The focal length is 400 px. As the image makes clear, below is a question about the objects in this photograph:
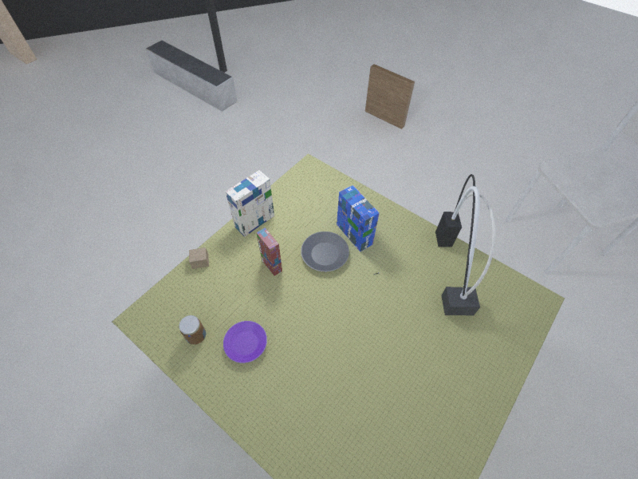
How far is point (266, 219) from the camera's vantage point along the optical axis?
161.4 cm

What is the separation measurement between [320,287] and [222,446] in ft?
2.832

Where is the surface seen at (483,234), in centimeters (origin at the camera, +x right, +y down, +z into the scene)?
(97.8, -3.1, 235.9)

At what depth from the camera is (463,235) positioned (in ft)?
7.714

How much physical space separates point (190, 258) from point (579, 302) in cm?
198.4

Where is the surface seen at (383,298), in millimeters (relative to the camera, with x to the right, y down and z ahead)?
(230, 213, 1425)

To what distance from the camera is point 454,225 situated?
1.452 meters

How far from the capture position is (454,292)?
1.364m

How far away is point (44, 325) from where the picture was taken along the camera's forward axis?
2006mm

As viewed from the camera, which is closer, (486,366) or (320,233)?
(486,366)

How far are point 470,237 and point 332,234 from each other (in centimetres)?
51.8

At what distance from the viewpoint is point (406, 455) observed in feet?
3.743

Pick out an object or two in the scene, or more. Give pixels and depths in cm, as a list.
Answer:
- box [269,251]: 134.3 cm
- jar [192,330]: 125.0 cm
- plate [245,342]: 132.5 cm

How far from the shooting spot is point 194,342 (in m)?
1.298

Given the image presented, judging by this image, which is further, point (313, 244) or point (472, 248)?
point (313, 244)

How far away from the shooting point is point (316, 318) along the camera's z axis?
1381mm

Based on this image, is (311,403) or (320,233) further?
(320,233)

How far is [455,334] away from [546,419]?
84.6 cm
